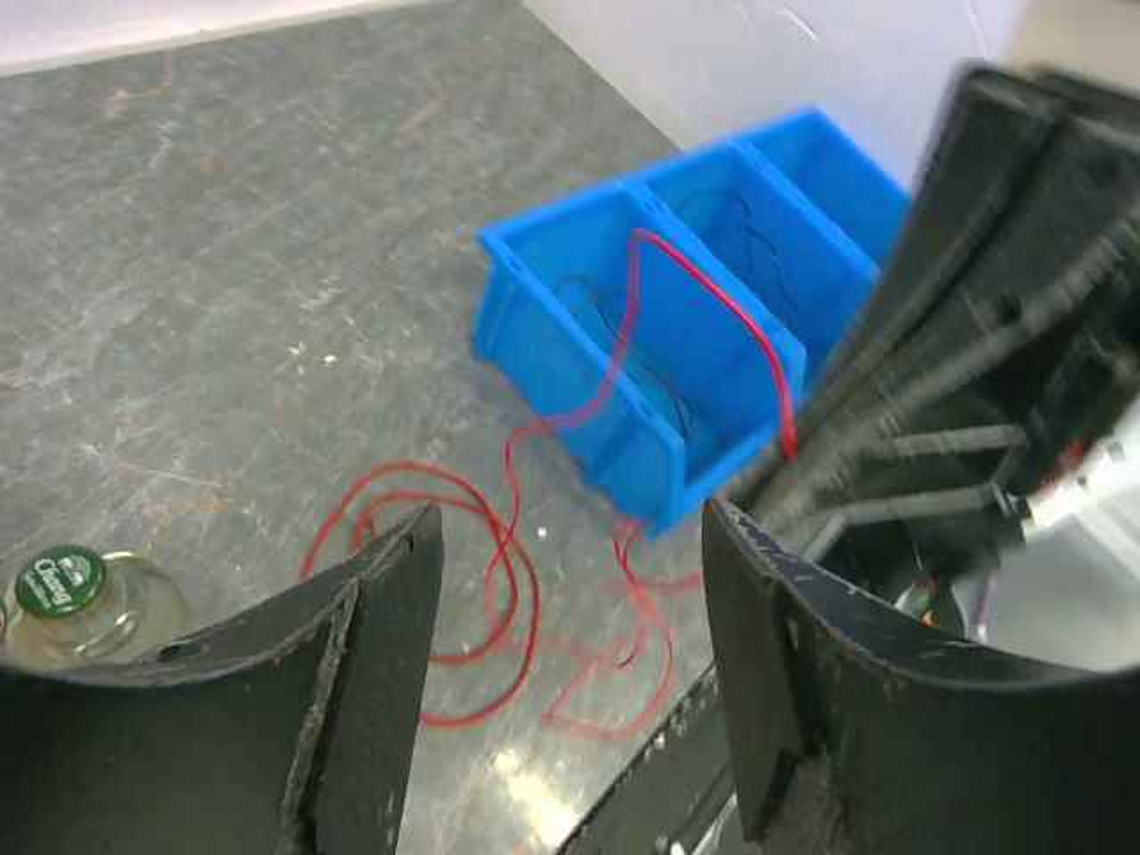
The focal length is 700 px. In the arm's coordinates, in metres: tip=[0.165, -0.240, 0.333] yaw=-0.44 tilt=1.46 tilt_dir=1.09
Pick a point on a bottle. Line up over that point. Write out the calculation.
Bottle: at (84, 606)
Where the gripper would land: (400, 753)
Offset right in the picture ≈ -0.132 m
Offset up in the picture ≈ 0.020 m
Picture right, in the arm's axes = (cos(yaw), sin(yaw)) = (cos(-0.44), sin(-0.44)) = (0.905, -0.426)
Picture up, in the arm's axes = (-sin(yaw), cos(yaw)) = (0.426, 0.905)
Move = offset right × picture right + offset up × picture up = -0.132 × (0.905, -0.426) + 0.020 × (0.426, 0.905) = (-0.111, 0.074) m
New position = tip + move = (0.165, -0.240) + (-0.111, 0.074) = (0.054, -0.166) m
Distance to move = √((-0.111)² + 0.074²) = 0.133 m
Lined up to begin with (within 0.02 m)? 0.133 ≥ 0.02, so no
